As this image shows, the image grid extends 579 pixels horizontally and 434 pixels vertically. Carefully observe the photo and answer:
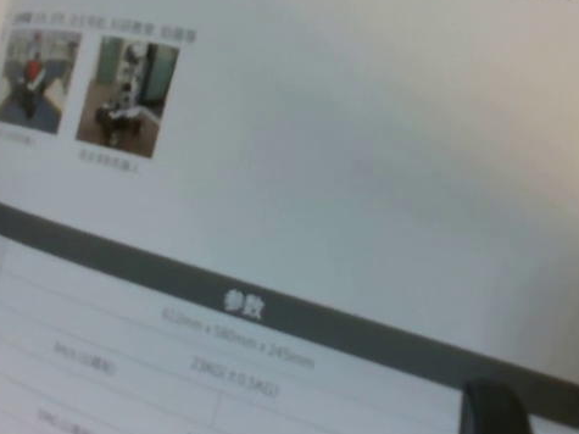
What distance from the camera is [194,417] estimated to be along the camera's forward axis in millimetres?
160

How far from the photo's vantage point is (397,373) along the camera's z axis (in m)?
0.143

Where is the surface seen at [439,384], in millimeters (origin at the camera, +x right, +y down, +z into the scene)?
(29, 32, 140)

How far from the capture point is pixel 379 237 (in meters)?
0.148

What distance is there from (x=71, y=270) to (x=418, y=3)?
0.333ft

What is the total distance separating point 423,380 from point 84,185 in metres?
0.094

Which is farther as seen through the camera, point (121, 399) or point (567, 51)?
point (121, 399)

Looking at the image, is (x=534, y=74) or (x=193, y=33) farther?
(x=193, y=33)

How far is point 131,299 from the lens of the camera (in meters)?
0.171

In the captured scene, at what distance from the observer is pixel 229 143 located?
165 mm

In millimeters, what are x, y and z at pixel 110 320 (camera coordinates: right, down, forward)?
(-42, 24, 173)

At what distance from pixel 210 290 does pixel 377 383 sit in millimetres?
42

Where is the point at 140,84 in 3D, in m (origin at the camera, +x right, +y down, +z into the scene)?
(-0.035, -0.031, 0.178)

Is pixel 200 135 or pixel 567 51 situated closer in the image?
pixel 567 51

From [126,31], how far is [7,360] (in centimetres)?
8.7

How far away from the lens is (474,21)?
146mm

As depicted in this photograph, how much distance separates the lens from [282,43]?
16.3cm

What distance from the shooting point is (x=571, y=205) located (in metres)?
0.134

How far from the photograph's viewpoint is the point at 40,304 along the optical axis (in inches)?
7.26

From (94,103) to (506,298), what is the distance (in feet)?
0.357

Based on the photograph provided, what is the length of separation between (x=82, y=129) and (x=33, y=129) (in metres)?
0.018
